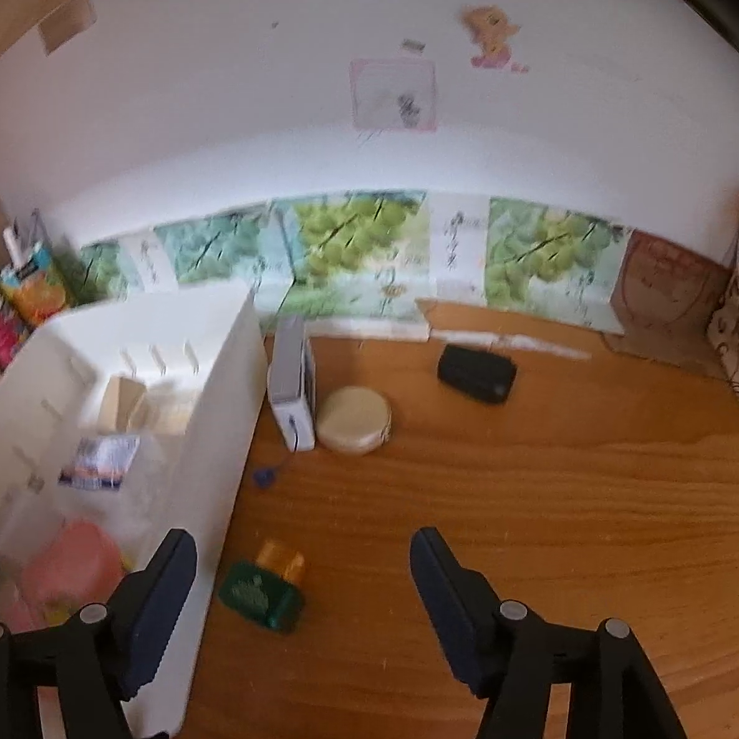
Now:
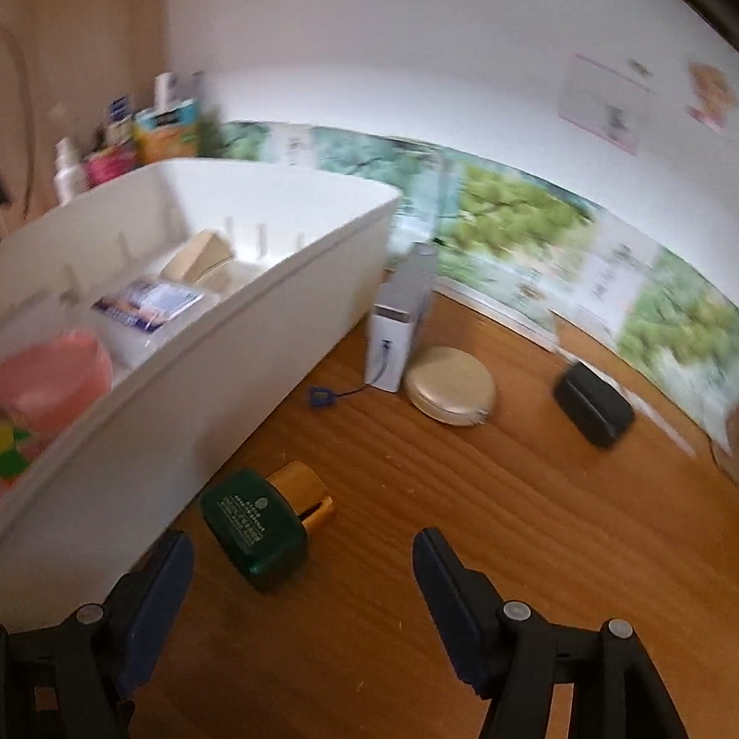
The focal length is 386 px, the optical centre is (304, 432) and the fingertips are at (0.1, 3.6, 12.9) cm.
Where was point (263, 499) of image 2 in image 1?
[257, 576]
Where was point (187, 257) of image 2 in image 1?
[110, 407]
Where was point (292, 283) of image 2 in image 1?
[211, 404]
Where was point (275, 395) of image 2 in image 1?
[232, 490]
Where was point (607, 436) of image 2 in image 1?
[496, 395]
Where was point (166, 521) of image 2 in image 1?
[201, 619]
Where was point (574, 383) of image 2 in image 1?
[452, 365]
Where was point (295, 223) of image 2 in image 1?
[180, 335]
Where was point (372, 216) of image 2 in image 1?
[242, 316]
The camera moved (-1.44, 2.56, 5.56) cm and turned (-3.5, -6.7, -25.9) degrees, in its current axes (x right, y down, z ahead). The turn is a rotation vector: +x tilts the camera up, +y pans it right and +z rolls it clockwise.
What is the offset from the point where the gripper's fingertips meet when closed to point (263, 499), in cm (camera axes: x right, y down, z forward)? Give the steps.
Same point in image 1: (257, 576)
Lens distortion: too large to triangulate
Depth: about 13.4 cm
Right of the camera = (x - centre x) * depth / focal length = (263 - 304) * 13.4 / 386 = -1.4 cm
Down from the camera = (y - centre y) * depth / focal length = (499 - 432) * 13.4 / 386 = 2.3 cm
From the fingertips = (right, down, depth) - fingertips = (-1.4, 2.3, 13.4) - (0.1, 3.6, 12.9) = (-1.5, -1.3, 0.5) cm
Between the fingers? maybe
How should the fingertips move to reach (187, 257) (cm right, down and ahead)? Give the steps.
Same point in image 1: (110, 407)
Lens distortion: too large to triangulate
Depth: about 24.3 cm
Right of the camera: about -8.3 cm
Down from the camera: about -12.3 cm
From the fingertips = (right, down, depth) - fingertips = (-8.3, -12.3, 24.3) - (0.1, 3.6, 12.9) = (-8.4, -15.9, 11.4) cm
Between the fingers? no
